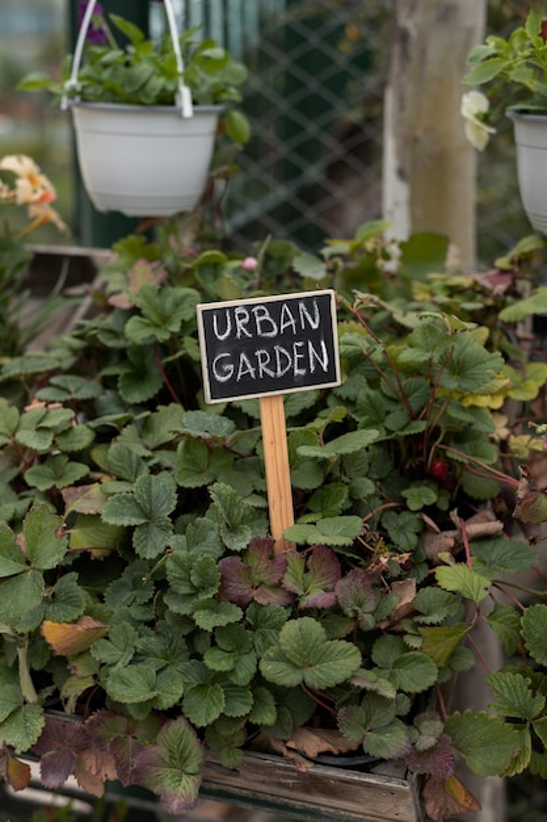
What's the overall length of the purple-tinged leaf seen at 172,766? Report lengths in mm. Roughly is fine.
Answer: 61 mm
Tell me if the purple-tinged leaf seen at 172,766 would slide into a 80 mm opening without touching the sides.
Answer: yes
Looking at this picture, how long is the yellow leaf seen at 72,634? Report lengths in mm. Roughly is fine.
Answer: 44 mm
What would you say the width of the wooden stake is? Report lengths in mm. Roughly is fine.
Answer: 16 mm
Distance from the green leaf seen at 308,657 to the wooden stake seen at 277,469? Report lengths in mm. Roughly is fine.
Answer: 148 mm
Find the real distance, not the image one, between the wooden sign post seen at 269,370 and the yellow leaf seen at 72,634. Report lengths in mm. Roughly is fine.
Answer: 228 mm
Ignore everything else; how wide is the green leaf seen at 308,657? Report lengths in mm. Roughly is fine.
Answer: 63 mm
How wide must the gripper open to fit around the wooden sign post seen at 269,370? Report lengths in mm. Roughly is fine.
Answer: 94 mm
